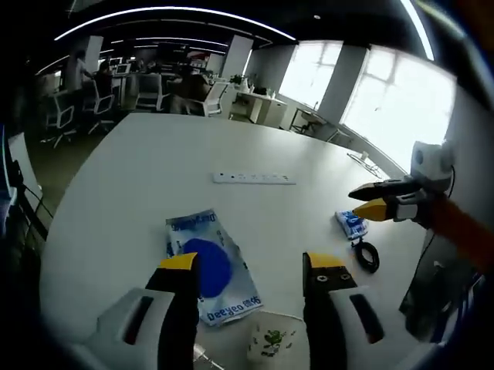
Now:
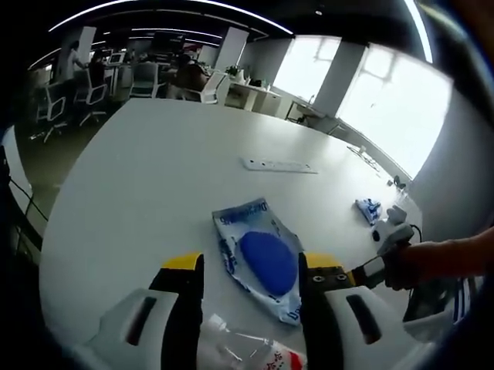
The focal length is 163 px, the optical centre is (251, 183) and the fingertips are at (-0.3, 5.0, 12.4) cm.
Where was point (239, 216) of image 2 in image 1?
[188, 224]
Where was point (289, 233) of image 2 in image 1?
[232, 243]
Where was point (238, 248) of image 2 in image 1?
[180, 251]
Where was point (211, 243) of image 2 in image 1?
[164, 246]
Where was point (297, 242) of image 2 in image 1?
[237, 252]
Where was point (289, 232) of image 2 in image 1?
[232, 242]
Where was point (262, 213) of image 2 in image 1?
[210, 223]
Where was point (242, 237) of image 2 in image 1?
[186, 242]
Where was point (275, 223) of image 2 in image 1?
[221, 233]
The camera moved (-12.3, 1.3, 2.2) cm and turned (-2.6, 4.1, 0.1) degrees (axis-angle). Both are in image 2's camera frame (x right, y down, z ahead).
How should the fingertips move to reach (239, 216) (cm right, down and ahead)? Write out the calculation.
Match in image 1: (188, 224)
Lens distortion: too large to triangulate
Depth by eye: about 26.1 cm
Right of the camera = (x - centre x) * depth / focal length = (239 - 251) * 26.1 / 163 = -1.9 cm
Down from the camera = (y - centre y) * depth / focal length = (216 - 183) * 26.1 / 163 = 5.3 cm
From the fingertips = (right, down, depth) - fingertips = (-1.9, 5.3, 26.1) - (-0.3, 5.0, 12.4) = (-1.6, 0.3, 13.7) cm
Would the fingertips close on that exact spot? no
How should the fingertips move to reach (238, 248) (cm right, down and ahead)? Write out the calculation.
Match in image 1: (180, 251)
Lens distortion: too large to triangulate
Depth by eye: about 22.3 cm
Right of the camera: about -2.0 cm
Down from the camera: about 9.5 cm
From the fingertips = (right, down, depth) - fingertips = (-2.0, 9.5, 22.3) - (-0.3, 5.0, 12.4) = (-1.7, 4.5, 9.9) cm
Would the fingertips close on that exact spot? no
